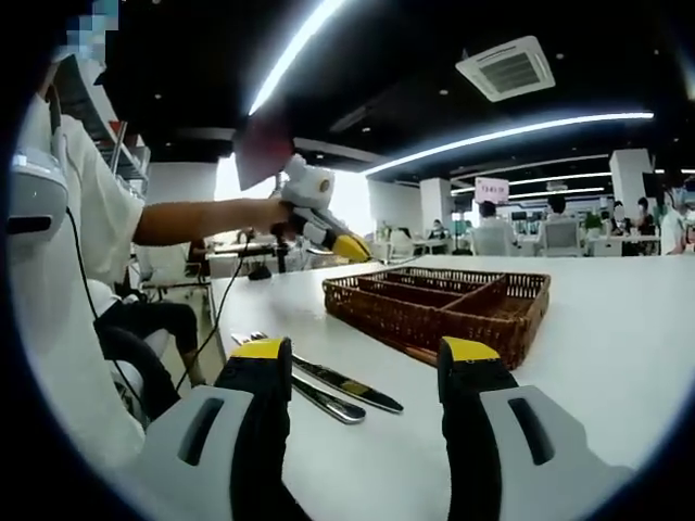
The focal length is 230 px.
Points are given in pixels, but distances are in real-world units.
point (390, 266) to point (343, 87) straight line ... 2.57 m.
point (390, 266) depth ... 0.97 m.
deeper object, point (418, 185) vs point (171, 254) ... Point (418, 185).
